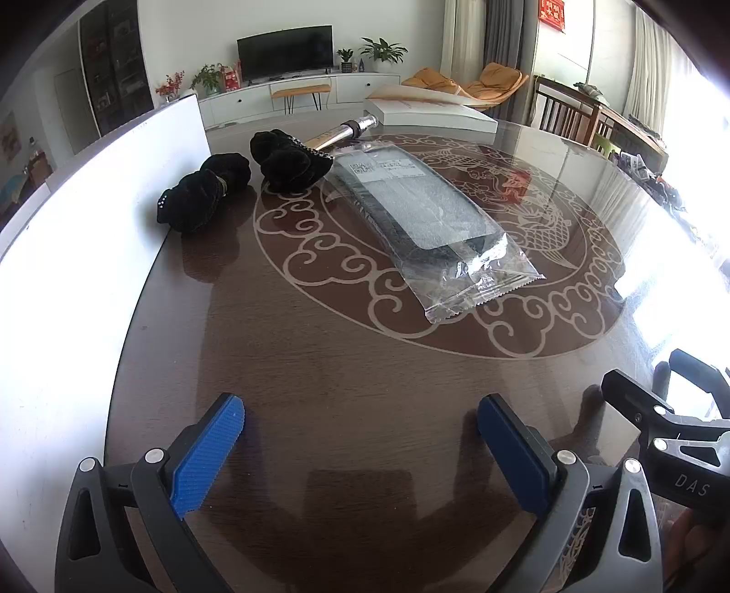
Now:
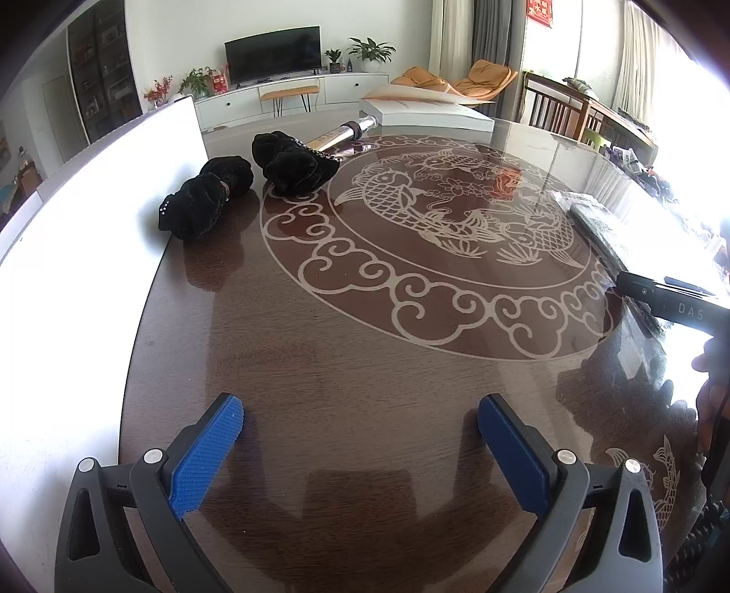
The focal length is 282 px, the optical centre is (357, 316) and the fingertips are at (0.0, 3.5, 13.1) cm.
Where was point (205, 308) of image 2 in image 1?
[200, 299]
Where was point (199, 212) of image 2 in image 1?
[195, 207]
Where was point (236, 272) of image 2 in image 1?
[230, 264]
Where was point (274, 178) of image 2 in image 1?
[269, 175]
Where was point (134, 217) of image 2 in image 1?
[133, 210]
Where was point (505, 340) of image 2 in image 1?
[483, 337]
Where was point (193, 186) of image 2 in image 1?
[190, 181]
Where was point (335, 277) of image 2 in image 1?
[318, 269]
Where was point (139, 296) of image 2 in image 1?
[136, 286]
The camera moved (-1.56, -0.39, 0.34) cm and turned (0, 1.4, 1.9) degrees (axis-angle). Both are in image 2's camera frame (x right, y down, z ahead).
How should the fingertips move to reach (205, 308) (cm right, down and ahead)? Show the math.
Same point in image 1: (200, 299)
Lens distortion: too large to triangulate
Estimated depth ≈ 14.9 cm
Right of the camera ≈ -8.9 cm
Down from the camera ≈ -0.5 cm
Offset = (right, down, depth) − fingertips = (-8.9, -0.5, 14.9) − (0.0, 3.5, 13.1) = (-8.9, -4.0, 1.8) cm
If I closed now, would that point be between the fingertips? no
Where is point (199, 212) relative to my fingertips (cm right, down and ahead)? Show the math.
Same point in image 1: (195, 207)
Lens distortion: too large to triangulate
Estimated depth ≈ 16.2 cm
Right of the camera ≈ -10.9 cm
Down from the camera ≈ -7.2 cm
Offset = (right, down, depth) − fingertips = (-10.9, -7.2, 16.2) − (0.0, 3.5, 13.1) = (-10.9, -10.7, 3.1) cm
If I closed now, would that point be between the fingertips? no
